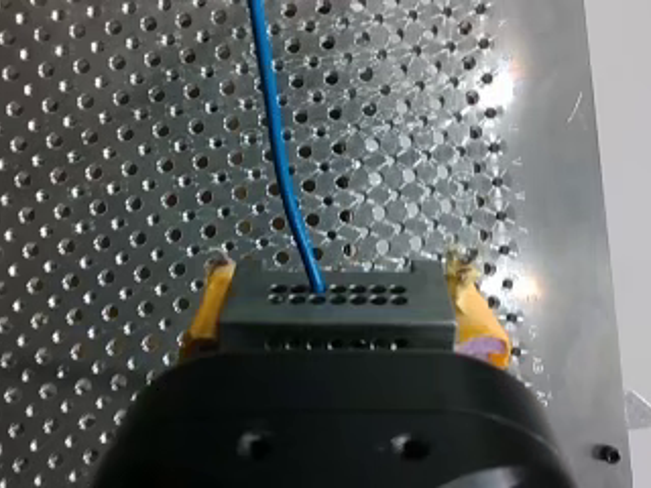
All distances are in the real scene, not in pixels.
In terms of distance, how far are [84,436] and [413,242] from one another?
220 millimetres

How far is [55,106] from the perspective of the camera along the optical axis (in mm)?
355

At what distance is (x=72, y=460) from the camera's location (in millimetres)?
352

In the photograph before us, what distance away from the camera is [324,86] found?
0.356m

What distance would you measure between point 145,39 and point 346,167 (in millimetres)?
136

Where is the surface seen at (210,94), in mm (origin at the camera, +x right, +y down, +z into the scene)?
(-66, -86, 354)

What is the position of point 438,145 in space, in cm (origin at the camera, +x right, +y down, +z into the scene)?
(6.6, -5.8, 35.7)

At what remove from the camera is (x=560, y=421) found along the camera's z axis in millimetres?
359

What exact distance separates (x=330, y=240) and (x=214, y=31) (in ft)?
0.452

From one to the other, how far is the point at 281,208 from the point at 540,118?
161 millimetres

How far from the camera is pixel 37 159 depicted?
35.4cm

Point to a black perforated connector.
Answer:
[334,316]

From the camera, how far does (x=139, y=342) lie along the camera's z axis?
0.353 m

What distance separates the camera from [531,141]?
1.178 feet

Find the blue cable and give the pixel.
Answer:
(279,161)

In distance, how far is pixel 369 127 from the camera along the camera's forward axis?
1.169ft
